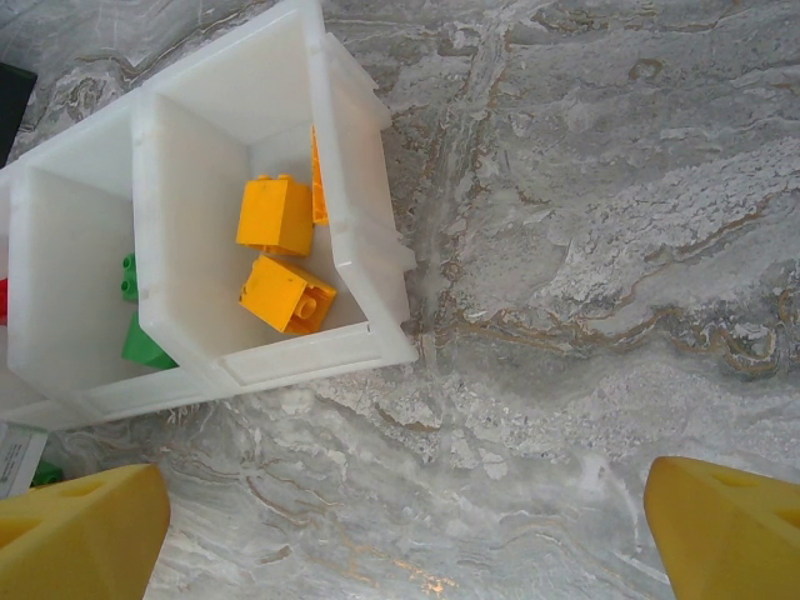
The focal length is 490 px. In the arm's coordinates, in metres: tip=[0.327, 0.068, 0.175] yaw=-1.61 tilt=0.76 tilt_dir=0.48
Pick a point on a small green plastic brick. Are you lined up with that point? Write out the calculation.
Small green plastic brick: at (140, 349)
Spot straight below the gripper: (549, 430)
Error right in the image ≈ -0.252 m
Error up in the image ≈ 0.051 m
Image right, in the arm's axes = (cos(yaw), sin(yaw)) = (cos(-1.61), sin(-1.61)) = (-0.039, -0.999)
Image up, in the arm's axes = (-sin(yaw), cos(yaw)) = (0.999, -0.039)
Move = error right × image right + error up × image up = -0.252 × (-0.039, -0.999) + 0.051 × (0.999, -0.039) = (0.061, 0.250) m
Target = tip + move = (0.327, 0.068) + (0.061, 0.250) = (0.388, 0.318) m
Distance to move = √(0.061² + 0.250²) = 0.257 m
Lined up (within 0.02 m)? 0.257 ≥ 0.02, so no
